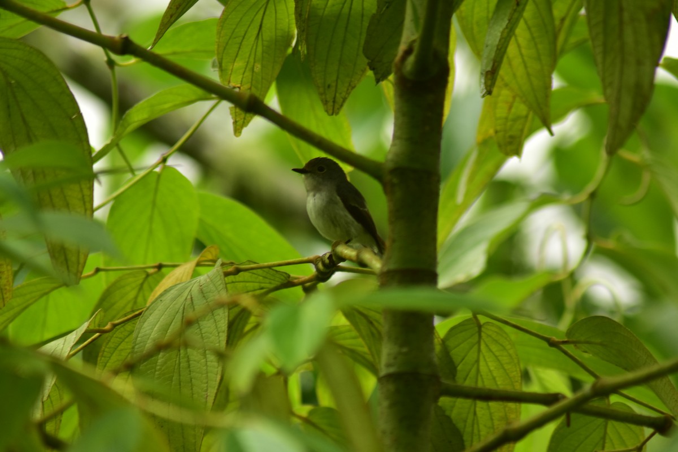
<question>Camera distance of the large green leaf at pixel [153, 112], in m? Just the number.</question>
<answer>1.32</answer>
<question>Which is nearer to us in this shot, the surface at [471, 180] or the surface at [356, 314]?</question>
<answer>surface at [356, 314]</answer>
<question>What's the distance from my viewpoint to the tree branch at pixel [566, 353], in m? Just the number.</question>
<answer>1.22</answer>
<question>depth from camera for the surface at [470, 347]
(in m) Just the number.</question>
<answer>1.26</answer>
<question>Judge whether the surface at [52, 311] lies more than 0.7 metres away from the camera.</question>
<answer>Yes</answer>
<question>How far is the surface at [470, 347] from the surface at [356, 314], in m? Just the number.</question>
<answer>0.13</answer>
